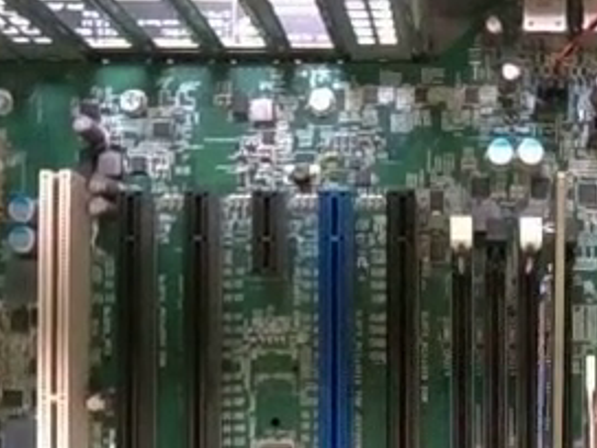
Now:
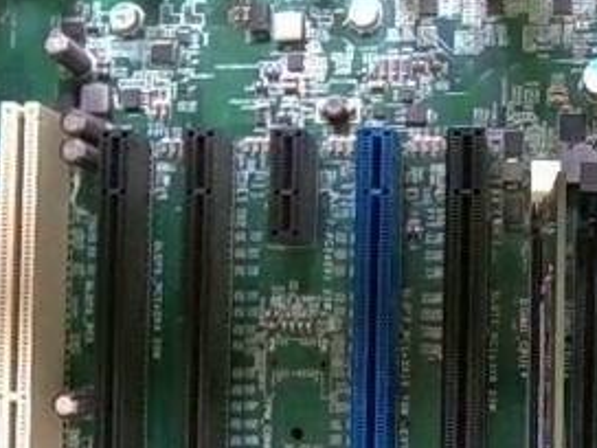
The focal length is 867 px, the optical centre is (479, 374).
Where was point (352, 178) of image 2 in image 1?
[314, 227]
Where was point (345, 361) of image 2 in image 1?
[312, 365]
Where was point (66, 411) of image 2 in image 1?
[96, 408]
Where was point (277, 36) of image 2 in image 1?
[253, 117]
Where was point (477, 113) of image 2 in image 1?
[409, 177]
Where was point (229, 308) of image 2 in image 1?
[220, 326]
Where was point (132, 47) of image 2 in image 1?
[137, 123]
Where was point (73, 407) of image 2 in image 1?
[101, 405]
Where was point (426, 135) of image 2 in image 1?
[371, 193]
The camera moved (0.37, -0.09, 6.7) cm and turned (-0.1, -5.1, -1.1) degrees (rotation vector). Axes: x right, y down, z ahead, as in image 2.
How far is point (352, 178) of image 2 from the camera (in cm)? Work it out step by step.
Same point in image 1: (314, 227)
Lens distortion: small
Without the rotation = (314, 227) rotated by (0.1, 5.1, 1.1) degrees = (396, 225)
Disparity in y = 225 - 178 = 47 px
Pixels from centre = 225 - 374 = -149 px
Depth = (focal length * move down - pixels from centre * move ahead) / disparity = (867 * (-0.09) - (-149) * 6.7) / 47 = (-78.03 - (-998.3)) / 47 = 920.27 / 47 = 19.6 cm
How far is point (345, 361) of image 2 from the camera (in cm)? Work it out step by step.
Same point in image 1: (312, 365)
Lens distortion: small
Without the rotation = (312, 365) rotated by (0.1, 5.1, 1.1) degrees = (391, 361)
Disparity in x = 391 - 345 = 46 px
Pixels from centre = 391 - 479 = -88 px
Depth = (focal length * move right - pixels from centre * move ahead) / disparity = (867 * 0.37 - (-88) * 6.7) / 46 = (320.79 - (-589.6)) / 46 = 910.39 / 46 = 19.8 cm
